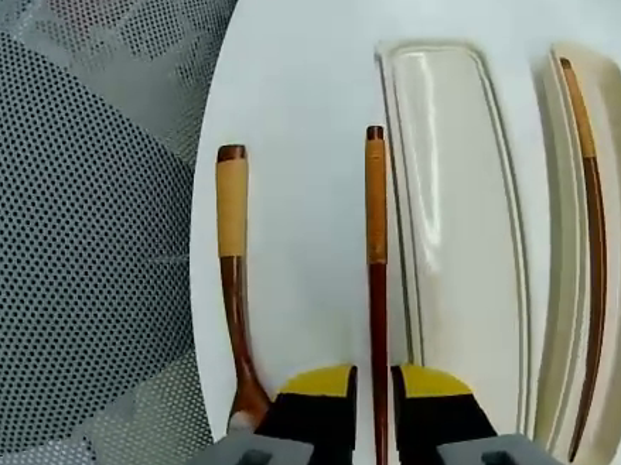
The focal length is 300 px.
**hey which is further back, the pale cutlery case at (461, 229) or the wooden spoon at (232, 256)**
For the pale cutlery case at (461, 229) versus the wooden spoon at (232, 256), the deeper object is the wooden spoon.

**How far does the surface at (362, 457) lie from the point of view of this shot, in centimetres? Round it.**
The distance between the lens and the surface at (362, 457) is 11 centimetres.

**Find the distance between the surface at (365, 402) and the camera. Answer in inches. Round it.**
The depth of the surface at (365, 402) is 5 inches.

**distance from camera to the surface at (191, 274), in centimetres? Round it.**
Along the camera's viewing axis, the surface at (191, 274) is 15 centimetres out.

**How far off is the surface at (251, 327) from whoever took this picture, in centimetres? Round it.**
The distance between the lens and the surface at (251, 327) is 13 centimetres.

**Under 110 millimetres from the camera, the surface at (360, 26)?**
no

